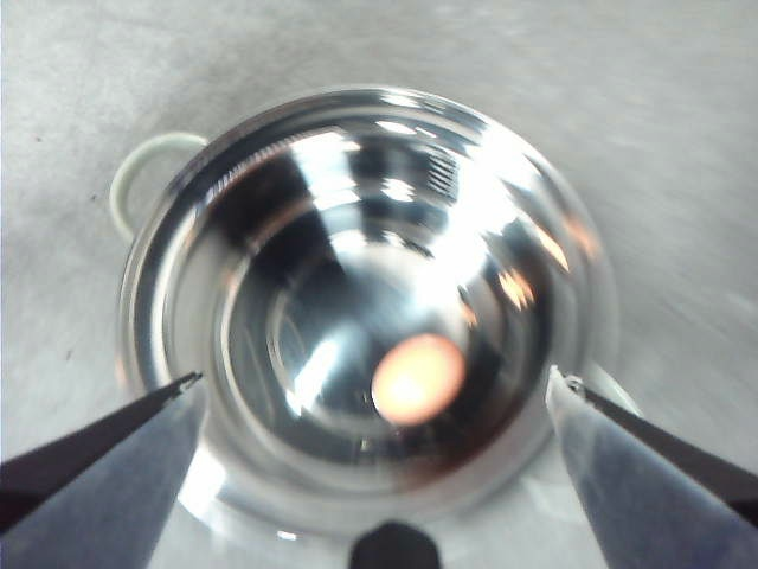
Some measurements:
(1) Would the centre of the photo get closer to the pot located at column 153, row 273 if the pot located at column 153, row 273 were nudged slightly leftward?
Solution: no
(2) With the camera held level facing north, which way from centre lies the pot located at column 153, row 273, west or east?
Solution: west
